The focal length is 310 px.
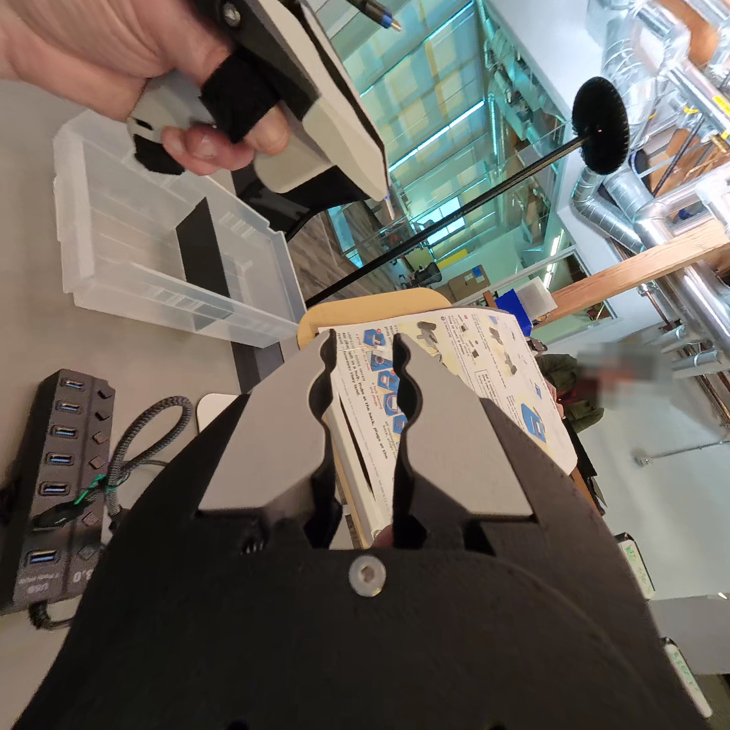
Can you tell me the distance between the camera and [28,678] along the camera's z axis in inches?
7.85

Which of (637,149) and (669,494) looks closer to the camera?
(637,149)

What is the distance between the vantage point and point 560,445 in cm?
49.3

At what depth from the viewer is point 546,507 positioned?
0.211ft

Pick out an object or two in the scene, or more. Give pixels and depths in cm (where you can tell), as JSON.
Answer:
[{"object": "braided lead", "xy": [158, 426]}, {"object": "black hub", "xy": [55, 486], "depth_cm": 22.2}, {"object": "clear plastic tray", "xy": [158, 253]}, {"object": "table", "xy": [35, 276], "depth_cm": 29.4}]

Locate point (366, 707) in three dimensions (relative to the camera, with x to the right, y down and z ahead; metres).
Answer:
(0.000, 0.042, 0.038)

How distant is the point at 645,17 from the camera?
2.036 m

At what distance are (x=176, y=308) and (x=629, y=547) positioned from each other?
1532mm

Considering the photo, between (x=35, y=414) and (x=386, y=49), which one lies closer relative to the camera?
(x=35, y=414)

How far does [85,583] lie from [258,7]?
0.338 m

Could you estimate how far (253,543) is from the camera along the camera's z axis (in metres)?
0.061

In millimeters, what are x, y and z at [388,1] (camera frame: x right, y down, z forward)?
(283, -4334, 3654)

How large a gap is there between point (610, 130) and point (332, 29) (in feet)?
13.676

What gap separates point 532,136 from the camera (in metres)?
4.152

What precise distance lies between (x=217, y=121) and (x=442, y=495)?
7.12 inches

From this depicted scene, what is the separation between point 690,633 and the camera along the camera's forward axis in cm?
474.6

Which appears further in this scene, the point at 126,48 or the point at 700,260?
the point at 700,260

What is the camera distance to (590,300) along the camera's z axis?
226.1 cm
